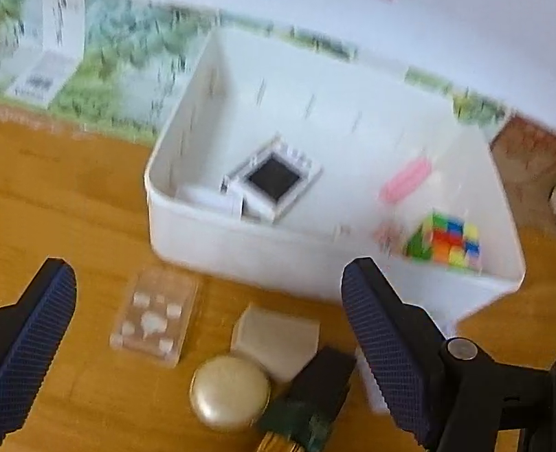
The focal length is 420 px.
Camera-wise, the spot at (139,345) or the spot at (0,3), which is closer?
spot at (139,345)

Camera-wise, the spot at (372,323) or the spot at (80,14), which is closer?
spot at (372,323)

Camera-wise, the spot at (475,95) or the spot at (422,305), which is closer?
spot at (422,305)

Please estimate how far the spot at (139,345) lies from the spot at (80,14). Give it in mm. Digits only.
349

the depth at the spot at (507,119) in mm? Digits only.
453

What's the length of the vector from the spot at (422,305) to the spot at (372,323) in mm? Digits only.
254

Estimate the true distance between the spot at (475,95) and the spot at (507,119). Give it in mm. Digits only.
66

